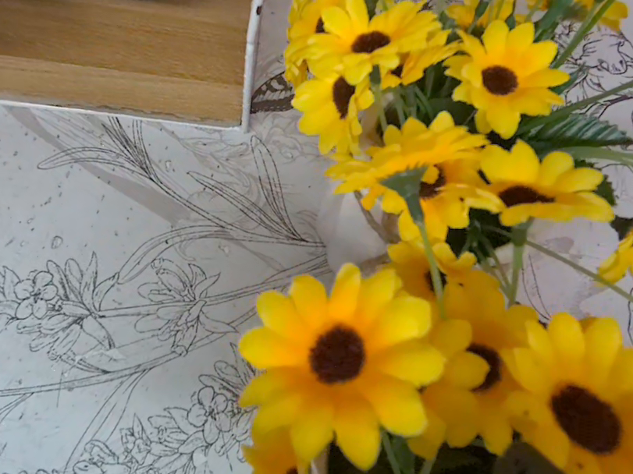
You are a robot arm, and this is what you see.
What's the spatial distance between the spot at (310, 123) and the spot located at (70, 44)?
180 millimeters
What is the distance between the camera and the spot at (310, 123)?
188 millimeters
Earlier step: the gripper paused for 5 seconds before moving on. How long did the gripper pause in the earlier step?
5 seconds
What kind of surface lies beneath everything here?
A pale surface with line-drawn flowers and leaves
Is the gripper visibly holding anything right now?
No, nothing is visibly held
Need depth of the spot at (202, 335) from the camera.
259 millimeters
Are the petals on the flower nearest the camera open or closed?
The petals are spread wide open.
